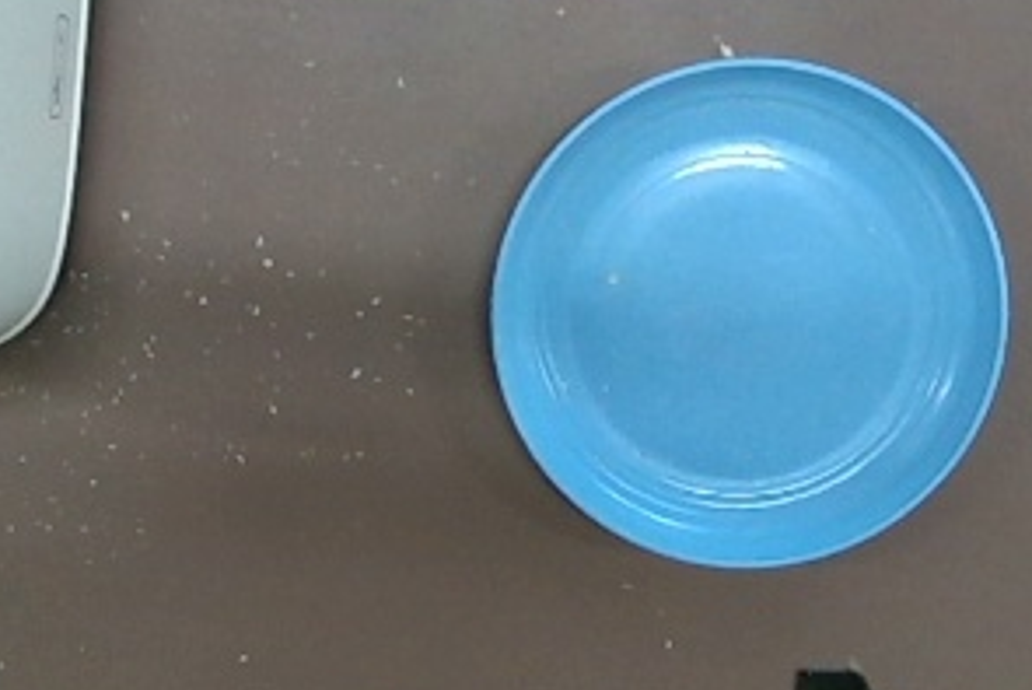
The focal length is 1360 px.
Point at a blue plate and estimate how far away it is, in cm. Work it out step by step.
Pixel: (746, 313)
Edge pixels: (495, 313), (1005, 313)
Apparent span = 1005 − 495 = 510 px
Actual span ≈ 19.7 cm
Distance from the camera = focal length × actual span / apparent span = 1360 × 19.7 / 510 = 52.5 cm
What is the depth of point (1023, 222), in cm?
54.4
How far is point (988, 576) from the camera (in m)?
0.557
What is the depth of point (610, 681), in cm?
55.9
